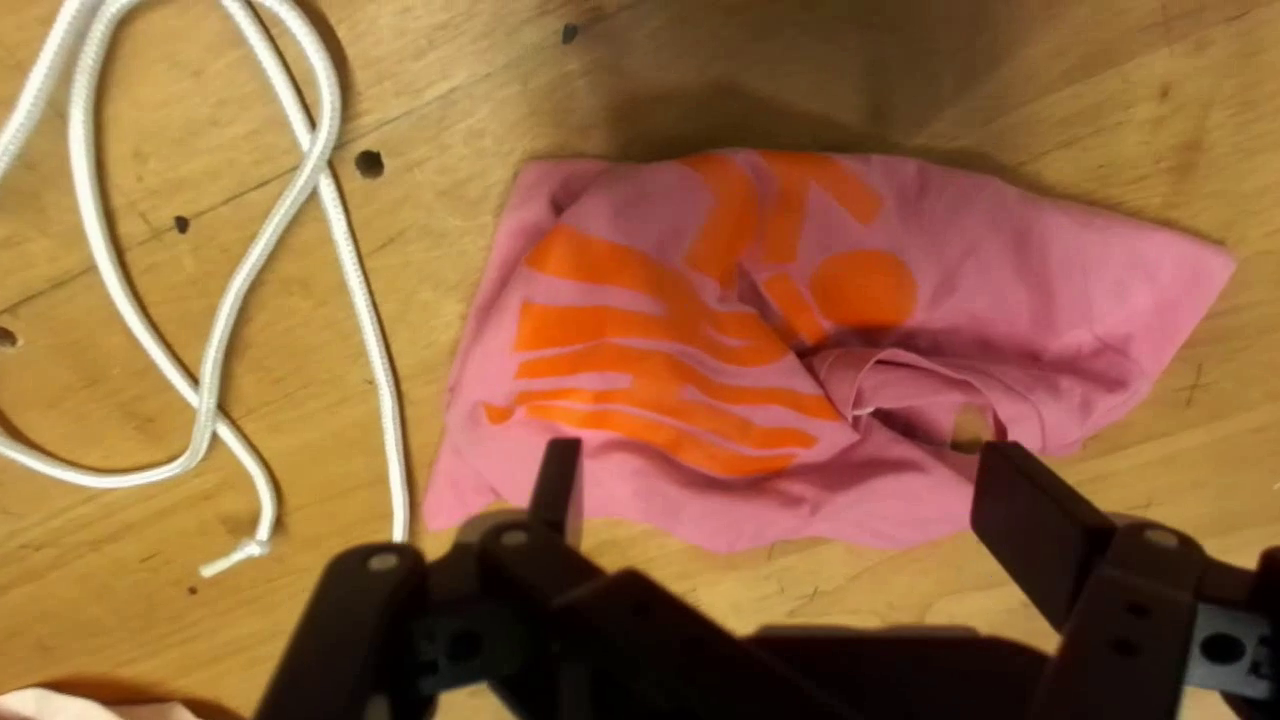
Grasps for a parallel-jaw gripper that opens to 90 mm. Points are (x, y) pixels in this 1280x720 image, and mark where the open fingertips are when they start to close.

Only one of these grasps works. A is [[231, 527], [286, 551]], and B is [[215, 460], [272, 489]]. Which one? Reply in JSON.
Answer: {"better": "A", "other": "slips"}

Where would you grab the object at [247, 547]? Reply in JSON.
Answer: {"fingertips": [[214, 516], [307, 550]]}

